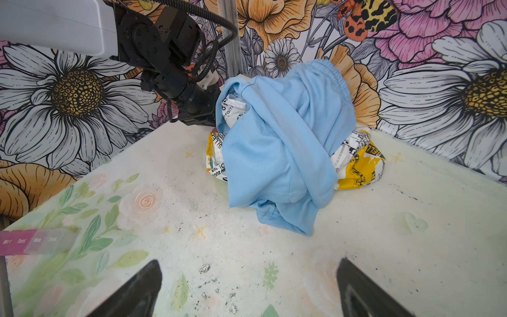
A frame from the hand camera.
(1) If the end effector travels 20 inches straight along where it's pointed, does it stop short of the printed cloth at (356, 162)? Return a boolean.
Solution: False
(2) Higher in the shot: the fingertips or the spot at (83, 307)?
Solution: The fingertips are higher in the shot.
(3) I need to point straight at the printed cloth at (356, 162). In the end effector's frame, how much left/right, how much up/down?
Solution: The gripper should go 7.7 inches to the right and 1.8 inches down.
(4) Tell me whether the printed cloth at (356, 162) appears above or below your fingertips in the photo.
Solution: The printed cloth at (356, 162) appears above the fingertips in the photo.
